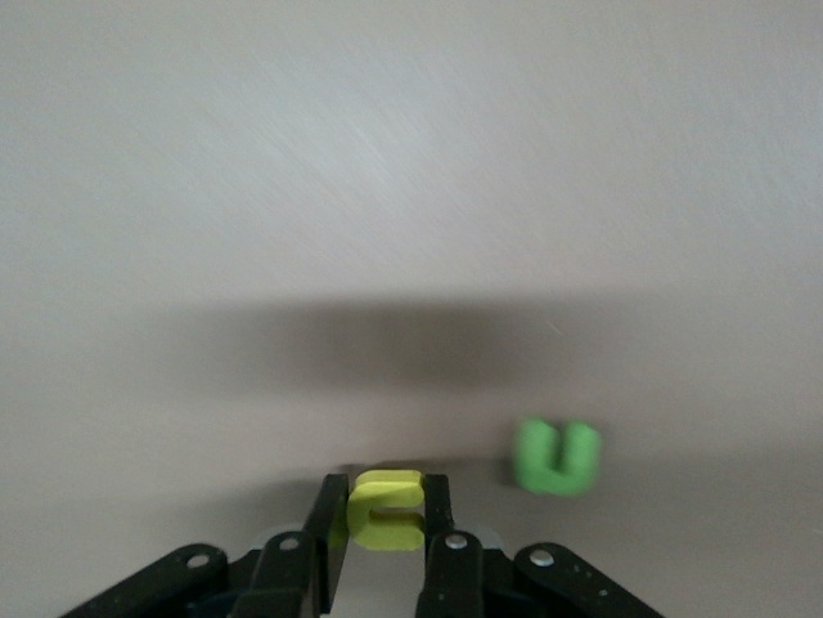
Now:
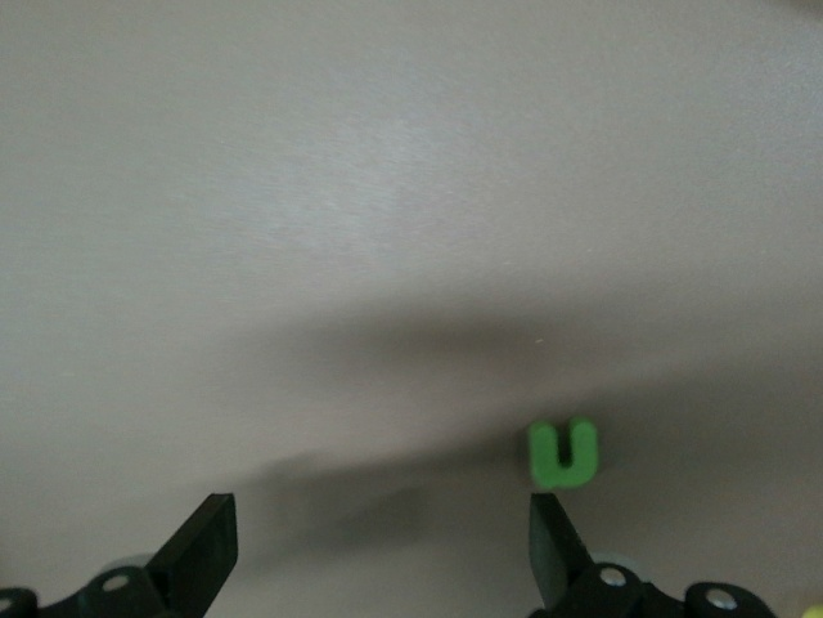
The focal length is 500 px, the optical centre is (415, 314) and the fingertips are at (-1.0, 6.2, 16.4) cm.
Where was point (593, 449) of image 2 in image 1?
[592, 457]
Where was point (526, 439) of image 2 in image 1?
[518, 435]
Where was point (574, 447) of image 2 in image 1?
[568, 450]
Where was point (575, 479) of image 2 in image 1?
[569, 488]
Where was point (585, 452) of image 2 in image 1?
[581, 458]
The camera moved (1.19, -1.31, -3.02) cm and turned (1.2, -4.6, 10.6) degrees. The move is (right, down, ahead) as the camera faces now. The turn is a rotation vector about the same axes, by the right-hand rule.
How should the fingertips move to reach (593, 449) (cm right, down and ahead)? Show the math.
In image 1: (592, 457)
Lens distortion: small
Without the rotation = (592, 457) rotated by (-1.2, 4.6, -10.6) degrees = (665, 433)
Shift in x = 665 - 593 = 72 px
Pixels from centre = 665 - 415 = 250 px
Depth = (focal length * move right - pixels from centre * move ahead) / shift = (500 * 1.19 - 250 * (-3.02)) / 72 = (595 - (-755)) / 72 = 1350 / 72 = 18.8 cm
Right of the camera = (x - centre x) * depth / focal length = (593 - 415) * 18.8 / 500 = 6.7 cm
Down from the camera = (y - centre y) * depth / focal length = (449 - 314) * 18.8 / 500 = 5.1 cm
From the fingertips = (right, down, depth) - fingertips = (6.7, 5.1, 18.8) - (-1.0, 6.2, 16.4) = (7.7, -1.1, 2.4) cm
Would closing now pinch that exact spot? no
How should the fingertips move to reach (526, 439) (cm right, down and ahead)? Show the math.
In image 1: (518, 435)
Lens distortion: small
Without the rotation = (518, 435) rotated by (-1.2, 4.6, -10.6) degrees = (583, 423)
Shift in x = 583 - 526 = 57 px
Pixels from centre = 583 - 415 = 168 px
Depth = (focal length * move right - pixels from centre * move ahead) / shift = (500 * 1.19 - 168 * (-3.02)) / 57 = (595 - (-507.36)) / 57 = 1102.36 / 57 = 19.3 cm
Right of the camera = (x - centre x) * depth / focal length = (526 - 415) * 19.3 / 500 = 4.3 cm
Down from the camera = (y - centre y) * depth / focal length = (439 - 314) * 19.3 / 500 = 4.8 cm
From the fingertips = (right, down, depth) - fingertips = (4.3, 4.8, 19.3) - (-1.0, 6.2, 16.4) = (5.3, -1.4, 2.9) cm
Would closing now pinch that exact spot? no
